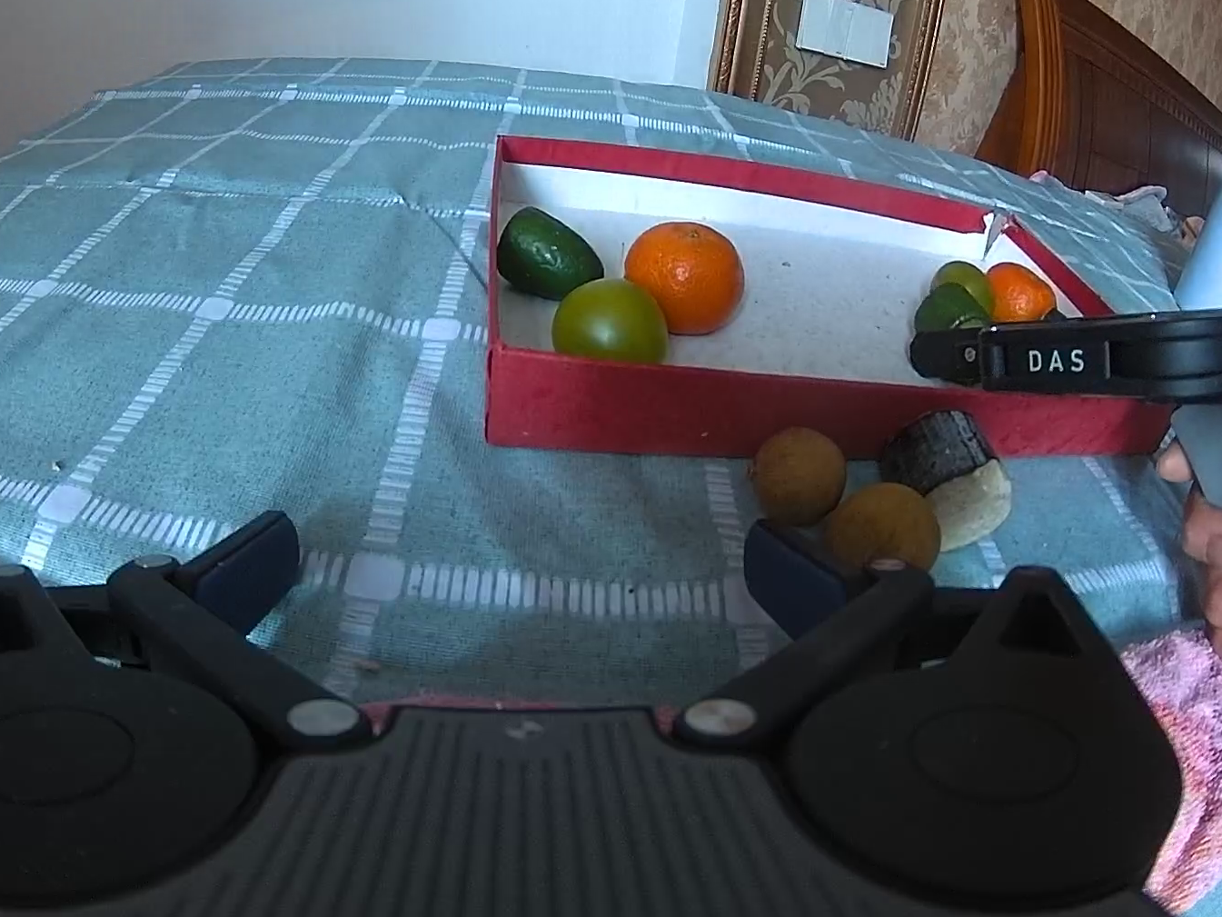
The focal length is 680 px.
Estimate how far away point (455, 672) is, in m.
0.13
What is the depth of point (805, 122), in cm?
61.0
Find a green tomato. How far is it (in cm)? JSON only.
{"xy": [609, 319], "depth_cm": 19.8}
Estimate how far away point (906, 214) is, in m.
0.35
